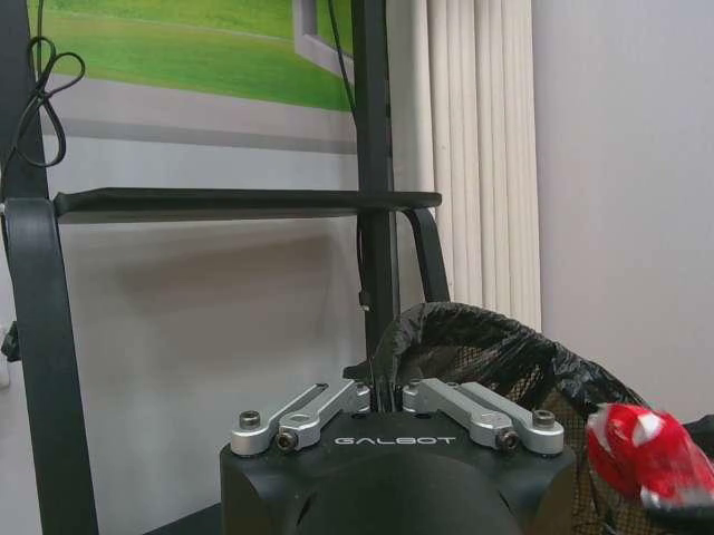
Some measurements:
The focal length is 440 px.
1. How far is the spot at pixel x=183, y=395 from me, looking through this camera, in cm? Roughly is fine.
74 centimeters.
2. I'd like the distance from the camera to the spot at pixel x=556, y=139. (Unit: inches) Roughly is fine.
40 inches.
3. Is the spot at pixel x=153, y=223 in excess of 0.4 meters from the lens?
Yep.
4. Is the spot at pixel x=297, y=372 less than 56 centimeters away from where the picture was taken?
Nope.
